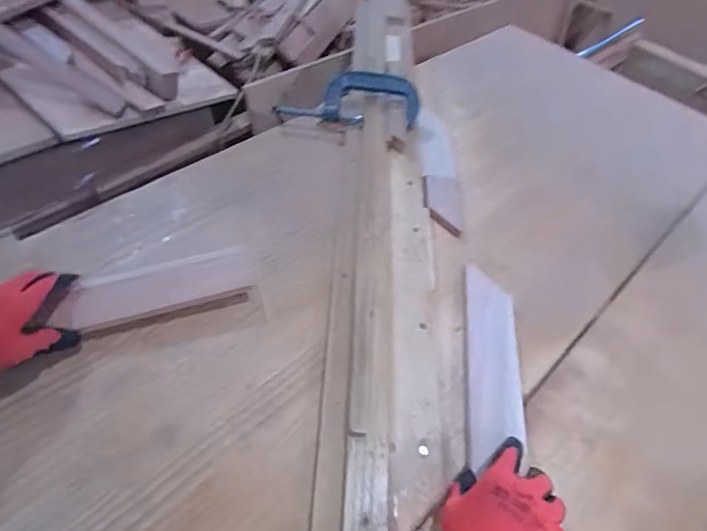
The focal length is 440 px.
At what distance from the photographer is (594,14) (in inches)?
85.83

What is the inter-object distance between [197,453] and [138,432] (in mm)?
70

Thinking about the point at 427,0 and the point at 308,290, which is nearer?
the point at 308,290

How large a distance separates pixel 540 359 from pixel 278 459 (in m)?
0.344

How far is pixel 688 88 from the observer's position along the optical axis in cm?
139.1

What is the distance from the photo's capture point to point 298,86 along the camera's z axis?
1.173m

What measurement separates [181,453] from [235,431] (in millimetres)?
56

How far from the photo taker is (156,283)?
1.802ft

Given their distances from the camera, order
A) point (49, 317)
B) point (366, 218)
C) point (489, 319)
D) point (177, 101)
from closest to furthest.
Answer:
point (49, 317) → point (489, 319) → point (366, 218) → point (177, 101)

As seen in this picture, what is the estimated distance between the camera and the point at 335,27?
56.32 inches

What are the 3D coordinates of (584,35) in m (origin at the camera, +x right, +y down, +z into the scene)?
(1.193, -1.184, 2.253)

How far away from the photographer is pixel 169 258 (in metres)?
0.579

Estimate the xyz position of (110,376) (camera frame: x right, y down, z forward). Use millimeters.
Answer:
(-280, 127, 513)

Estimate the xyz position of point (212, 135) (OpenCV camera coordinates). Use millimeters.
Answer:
(-367, -337, 1153)

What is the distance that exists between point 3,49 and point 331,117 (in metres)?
0.686

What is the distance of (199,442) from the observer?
0.477 m

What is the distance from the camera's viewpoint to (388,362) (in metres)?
0.512

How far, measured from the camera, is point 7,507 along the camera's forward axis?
1.410 feet

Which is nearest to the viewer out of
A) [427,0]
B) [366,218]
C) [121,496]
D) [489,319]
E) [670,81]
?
[121,496]

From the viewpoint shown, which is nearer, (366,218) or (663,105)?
(366,218)

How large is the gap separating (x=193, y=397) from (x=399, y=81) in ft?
2.073

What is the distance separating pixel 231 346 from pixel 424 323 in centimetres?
24.3

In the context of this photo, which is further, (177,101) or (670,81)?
(670,81)
